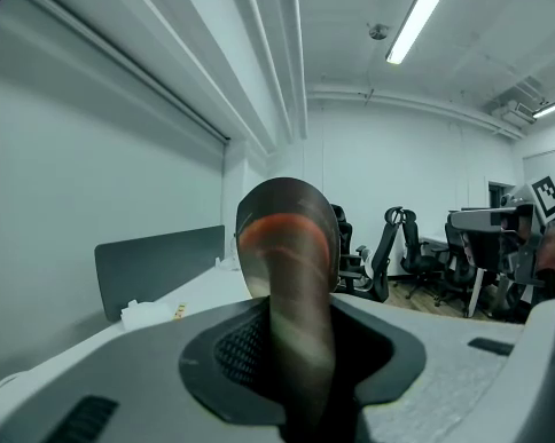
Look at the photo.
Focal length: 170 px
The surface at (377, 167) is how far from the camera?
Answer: 228.0 centimeters.
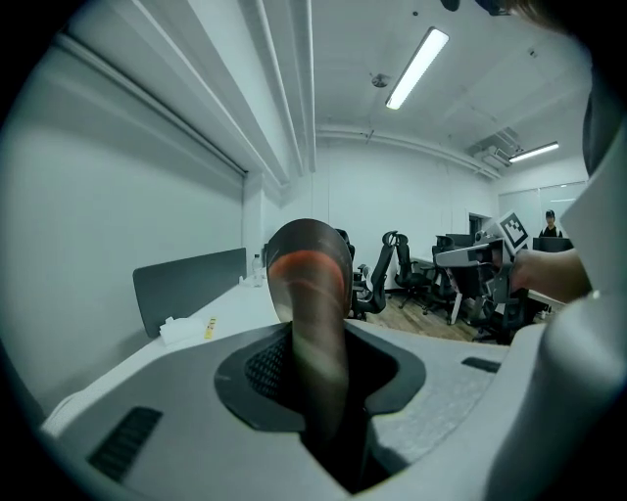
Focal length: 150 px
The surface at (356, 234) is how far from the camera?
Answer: 252.0 centimeters.
